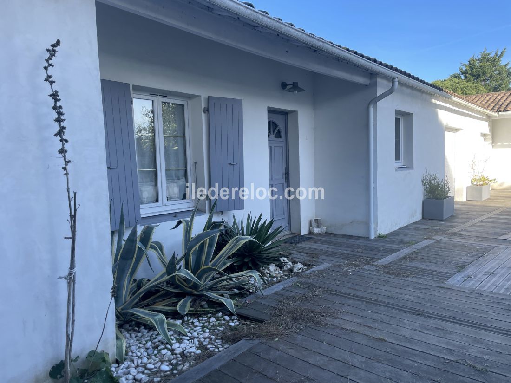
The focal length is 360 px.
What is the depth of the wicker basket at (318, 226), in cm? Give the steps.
Edge pixels: (309, 227), (326, 227)
Actual size ≈ 30.6 cm
Size in the image = 326 − 309 = 17 px
Depth = focal length × actual size ÷ size in the image = 360 × 30.6 ÷ 17 = 648.0 cm
